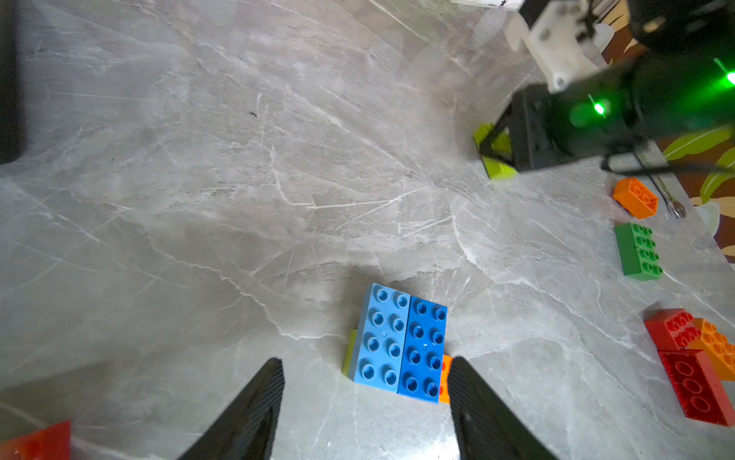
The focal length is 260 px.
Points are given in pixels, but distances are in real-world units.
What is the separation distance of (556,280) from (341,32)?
1.249ft

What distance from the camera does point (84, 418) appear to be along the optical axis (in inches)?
6.19

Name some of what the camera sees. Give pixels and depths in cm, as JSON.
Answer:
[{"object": "orange brick", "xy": [636, 197], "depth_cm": 35.0}]

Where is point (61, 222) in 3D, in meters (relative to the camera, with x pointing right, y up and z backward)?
(-0.219, 0.003, -0.185)

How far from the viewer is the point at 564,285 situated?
295 millimetres

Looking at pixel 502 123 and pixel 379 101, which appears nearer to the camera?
pixel 502 123

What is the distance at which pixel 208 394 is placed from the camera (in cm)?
17.7

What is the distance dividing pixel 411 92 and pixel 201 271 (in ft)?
0.962

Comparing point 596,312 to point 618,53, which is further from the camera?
point 618,53

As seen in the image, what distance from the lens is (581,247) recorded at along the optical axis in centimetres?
32.2

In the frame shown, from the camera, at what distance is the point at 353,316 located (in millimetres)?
221

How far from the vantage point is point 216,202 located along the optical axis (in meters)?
0.218

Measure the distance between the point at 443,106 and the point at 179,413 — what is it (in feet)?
1.250

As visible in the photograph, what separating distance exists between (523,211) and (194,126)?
0.363 metres

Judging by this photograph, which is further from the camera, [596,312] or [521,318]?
[596,312]

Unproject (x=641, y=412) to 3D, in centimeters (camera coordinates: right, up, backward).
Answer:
(28.9, -18.2, -27.0)

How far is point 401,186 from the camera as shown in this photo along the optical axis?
276 millimetres

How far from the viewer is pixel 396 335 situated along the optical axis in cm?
18.7
